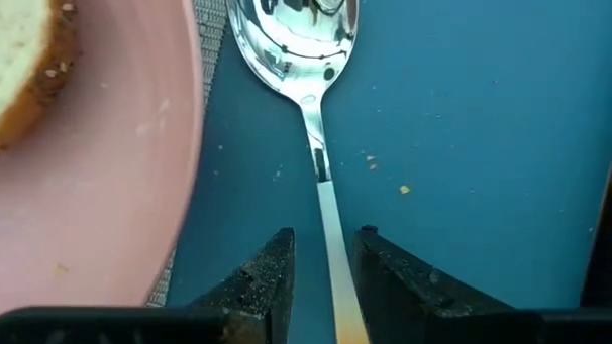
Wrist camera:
1. If the photo were mistakenly rotated 180 degrees and then flipped left-to-right, which side of centre would the pink plate near x=88, y=202 be on, right or left? Format: JSON
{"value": "left"}
2. Does hugging the right side of the frame give less or more clearance from the pink plate near x=88, y=202 than hugging the left side? Format: JSON
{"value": "more"}
